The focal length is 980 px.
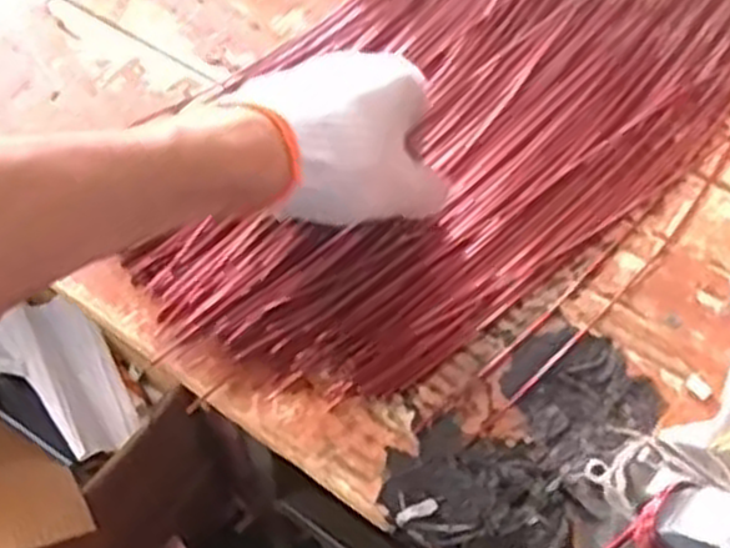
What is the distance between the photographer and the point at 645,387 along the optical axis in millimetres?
502

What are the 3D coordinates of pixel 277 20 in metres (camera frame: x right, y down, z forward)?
(-0.059, -0.165, 0.654)

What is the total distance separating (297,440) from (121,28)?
325 mm

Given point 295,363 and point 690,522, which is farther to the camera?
point 295,363

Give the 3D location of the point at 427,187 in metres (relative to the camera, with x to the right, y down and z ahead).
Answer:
(0.031, -0.044, 0.525)

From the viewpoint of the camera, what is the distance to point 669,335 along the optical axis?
521 mm

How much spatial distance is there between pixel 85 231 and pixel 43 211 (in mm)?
20

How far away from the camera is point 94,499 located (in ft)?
2.997

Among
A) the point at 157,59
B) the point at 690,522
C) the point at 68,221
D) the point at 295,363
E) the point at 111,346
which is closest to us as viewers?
the point at 690,522

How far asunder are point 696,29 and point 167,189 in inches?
15.42

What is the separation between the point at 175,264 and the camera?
1.714ft

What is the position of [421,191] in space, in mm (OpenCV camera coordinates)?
(28, -42, 521)

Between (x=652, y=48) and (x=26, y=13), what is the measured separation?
40.2 cm

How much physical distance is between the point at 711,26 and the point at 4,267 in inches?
18.60

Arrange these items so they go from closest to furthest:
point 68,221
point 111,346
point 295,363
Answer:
point 68,221
point 295,363
point 111,346

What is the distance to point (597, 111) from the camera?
599 mm

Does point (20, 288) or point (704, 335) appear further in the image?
point (704, 335)

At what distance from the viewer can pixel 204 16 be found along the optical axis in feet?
2.157

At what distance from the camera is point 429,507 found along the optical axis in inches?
18.23

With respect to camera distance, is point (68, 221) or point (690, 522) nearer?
point (690, 522)

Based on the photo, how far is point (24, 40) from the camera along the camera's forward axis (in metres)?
0.639

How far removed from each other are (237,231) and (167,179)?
140 mm

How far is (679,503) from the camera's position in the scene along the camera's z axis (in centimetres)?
30.0
